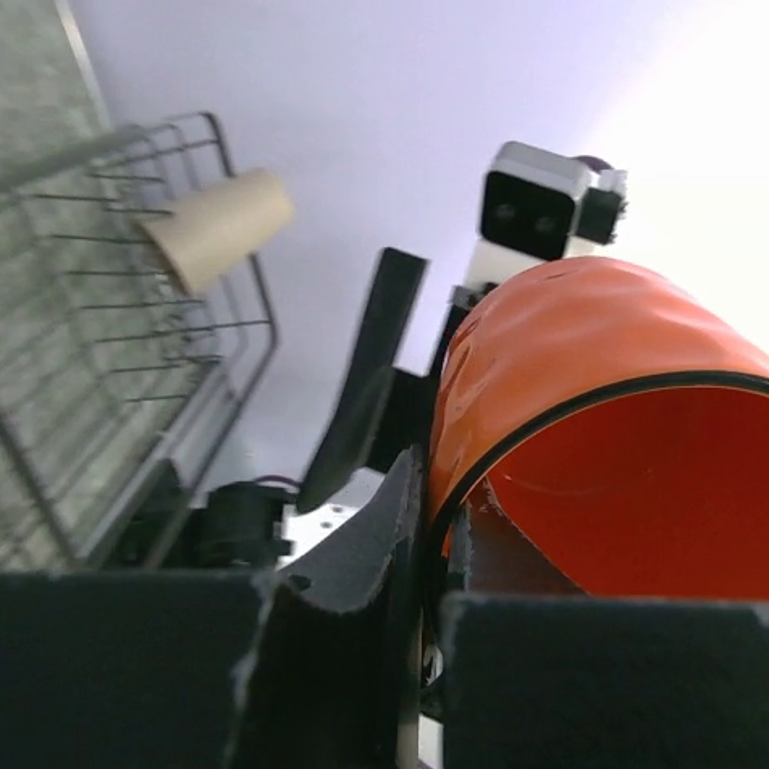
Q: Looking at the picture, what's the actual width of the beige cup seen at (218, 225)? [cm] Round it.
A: About 7 cm.
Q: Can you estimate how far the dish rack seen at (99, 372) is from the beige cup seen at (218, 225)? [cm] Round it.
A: About 17 cm.
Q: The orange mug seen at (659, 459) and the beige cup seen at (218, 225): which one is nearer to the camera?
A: The orange mug.
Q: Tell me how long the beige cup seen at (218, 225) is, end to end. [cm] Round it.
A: About 13 cm.
